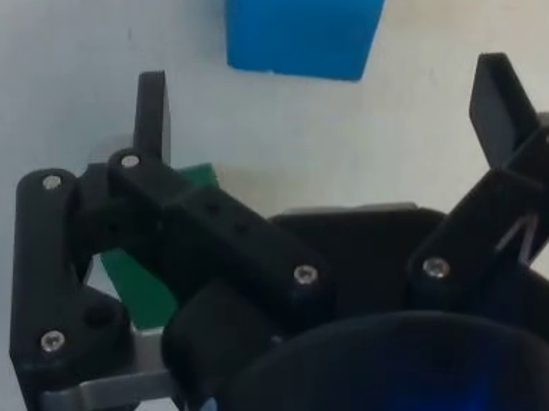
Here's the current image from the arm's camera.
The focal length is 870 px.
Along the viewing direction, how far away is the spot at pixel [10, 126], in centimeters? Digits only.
38.2
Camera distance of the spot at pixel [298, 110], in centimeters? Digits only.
38.6
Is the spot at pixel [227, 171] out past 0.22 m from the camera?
Yes.
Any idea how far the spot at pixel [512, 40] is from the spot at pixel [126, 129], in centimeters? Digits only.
16.9
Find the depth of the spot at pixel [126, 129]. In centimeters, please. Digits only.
38.6
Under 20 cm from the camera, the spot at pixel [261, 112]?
No.
